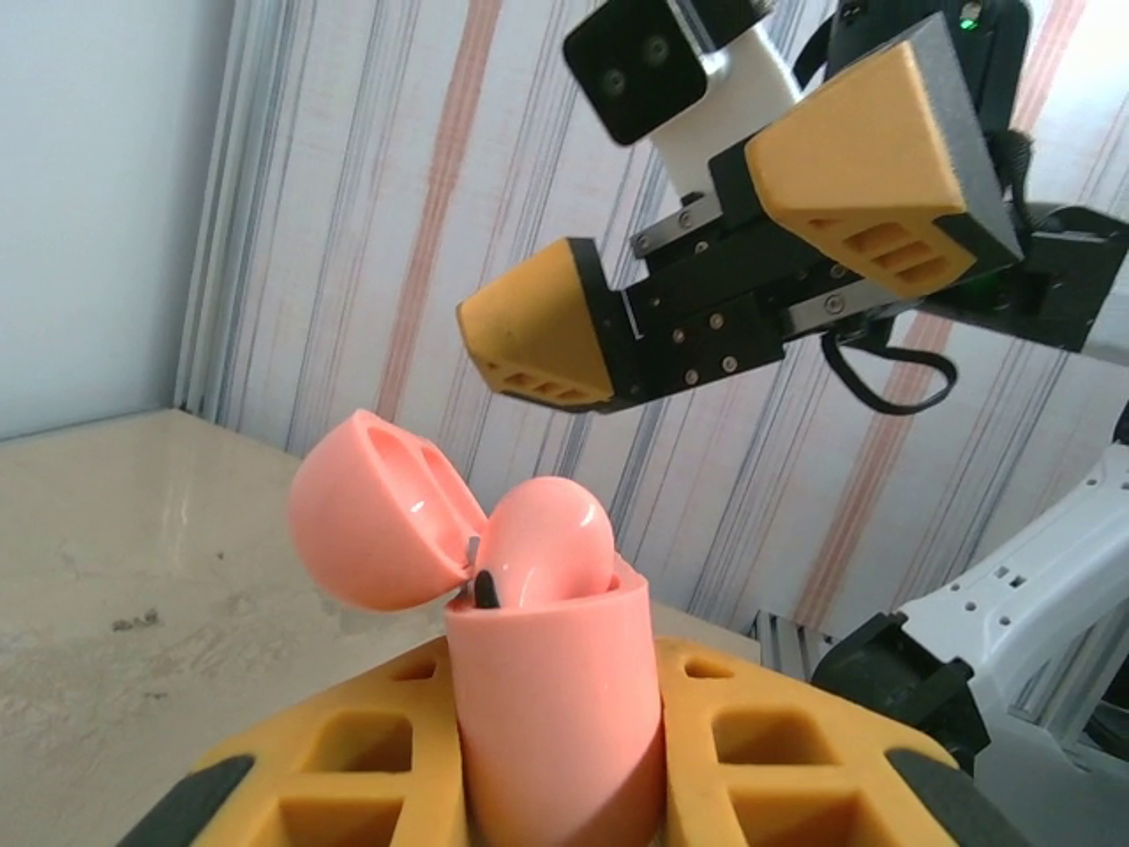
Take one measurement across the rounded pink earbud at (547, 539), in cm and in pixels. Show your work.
True size ≈ 1.4 cm
Edges: (479, 553), (610, 527)
Apparent size = √((610 - 479)² + (553 - 527)²) = 134 px
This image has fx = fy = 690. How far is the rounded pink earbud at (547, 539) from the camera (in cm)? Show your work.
Depth = focal length · true size / apparent size = 690 · 1.4 / 134 = 7.2 cm
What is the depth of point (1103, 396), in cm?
63.5
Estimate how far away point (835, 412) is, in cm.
69.4
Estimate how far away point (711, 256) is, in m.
0.228
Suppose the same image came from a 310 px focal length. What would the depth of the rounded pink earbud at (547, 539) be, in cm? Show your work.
Depth = focal length · true size / apparent size = 310 · 1.4 / 134 = 3.2 cm
